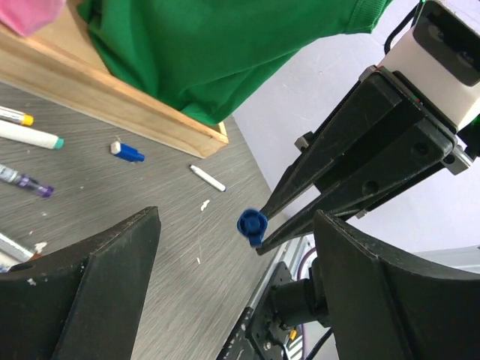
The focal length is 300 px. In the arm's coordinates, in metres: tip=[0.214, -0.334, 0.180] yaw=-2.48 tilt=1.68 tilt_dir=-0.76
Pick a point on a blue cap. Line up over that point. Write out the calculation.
Blue cap: pixel (252, 223)
Where the gripper would land: (54, 304)
Error right in the picture ≈ -0.011 m (as if seen from straight overhead; perspective puts the point's pixel right of the landing spot)
Error up in the picture ≈ -0.023 m (as if seen from straight overhead; perspective puts the point's pixel above the landing spot)
Picture right, in the arm's axes = (cos(yaw), sin(yaw)) = (cos(-2.48), sin(-2.48)) = (-0.789, -0.614)
Picture up, in the arm's axes = (-sin(yaw), cos(yaw)) = (0.614, -0.789)
Move = error right × picture right + error up × picture up = -0.011 × (-0.789, -0.614) + (-0.023) × (0.614, -0.789) = (-0.005, 0.025) m
Goal = tip + move = (0.214, -0.334) + (-0.005, 0.025) = (0.209, -0.309) m
Distance to move = √((-0.005)² + 0.025²) = 0.025 m
Lined up already (within 0.02 m)? 0.025 ≥ 0.02, so no
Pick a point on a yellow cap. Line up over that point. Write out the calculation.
Yellow cap: pixel (27, 121)
Where the gripper would land: (54, 304)
Error right in the picture ≈ -0.095 m
Error up in the picture ≈ 0.114 m
Picture right, in the arm's axes = (cos(yaw), sin(yaw)) = (cos(-2.48), sin(-2.48)) = (-0.789, -0.614)
Picture up, in the arm's axes = (-sin(yaw), cos(yaw)) = (0.614, -0.789)
Move = error right × picture right + error up × picture up = -0.095 × (-0.789, -0.614) + 0.114 × (0.614, -0.789) = (0.145, -0.032) m
Goal = tip + move = (0.214, -0.334) + (0.145, -0.032) = (0.359, -0.366) m
Distance to move = √(0.145² + (-0.032)²) = 0.148 m
Lined up already (within 0.02 m)? 0.148 ≥ 0.02, so no
